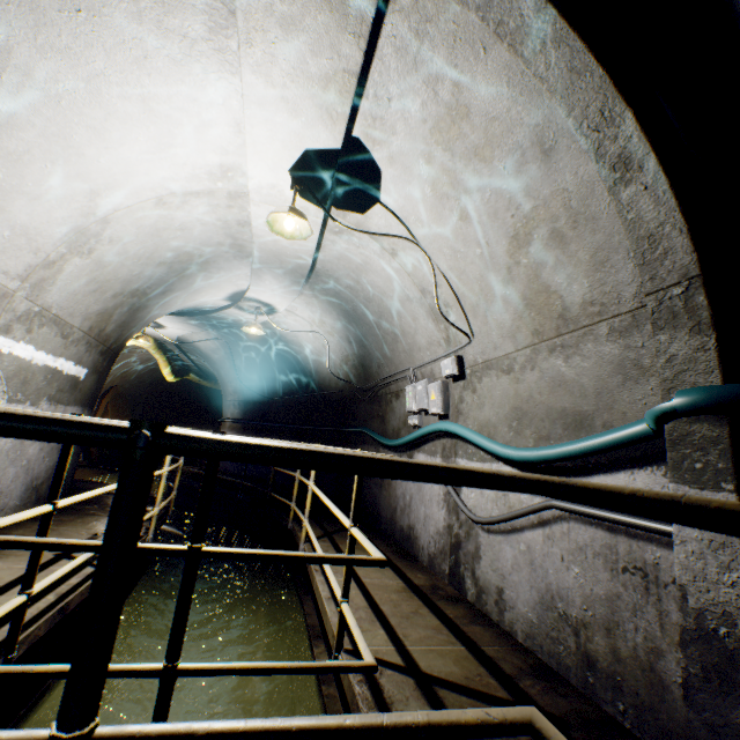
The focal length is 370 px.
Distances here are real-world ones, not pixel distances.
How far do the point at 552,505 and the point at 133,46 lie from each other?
4.15 meters

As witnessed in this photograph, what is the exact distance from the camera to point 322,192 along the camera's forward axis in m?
3.78

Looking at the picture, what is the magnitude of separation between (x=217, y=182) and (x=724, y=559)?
4.71m

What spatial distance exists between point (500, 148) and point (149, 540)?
5.23 meters

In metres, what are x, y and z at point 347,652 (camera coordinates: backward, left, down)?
(-2.33, 0.14, 1.78)

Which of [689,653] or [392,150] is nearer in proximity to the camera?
[689,653]

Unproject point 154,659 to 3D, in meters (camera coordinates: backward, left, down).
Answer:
(-3.62, 2.11, 2.84)

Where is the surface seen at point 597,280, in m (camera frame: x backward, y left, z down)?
(-2.38, -1.46, -0.58)

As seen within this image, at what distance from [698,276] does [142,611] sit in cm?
597

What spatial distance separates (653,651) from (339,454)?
2.24 m

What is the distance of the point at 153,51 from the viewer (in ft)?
8.20

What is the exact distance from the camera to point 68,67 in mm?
2385

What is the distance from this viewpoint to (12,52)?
2.16 m

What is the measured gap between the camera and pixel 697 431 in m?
1.63

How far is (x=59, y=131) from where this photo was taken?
269 cm

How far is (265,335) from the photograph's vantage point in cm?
909

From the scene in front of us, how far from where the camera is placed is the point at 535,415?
116 inches

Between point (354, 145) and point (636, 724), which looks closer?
point (636, 724)

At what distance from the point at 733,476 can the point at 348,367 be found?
21.0 feet

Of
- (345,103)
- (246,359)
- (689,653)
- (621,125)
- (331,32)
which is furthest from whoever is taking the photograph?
(246,359)

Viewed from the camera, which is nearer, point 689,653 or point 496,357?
point 689,653

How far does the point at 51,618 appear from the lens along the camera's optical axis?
236 centimetres

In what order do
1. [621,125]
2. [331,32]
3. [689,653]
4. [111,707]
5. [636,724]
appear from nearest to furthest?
[689,653]
[621,125]
[636,724]
[331,32]
[111,707]
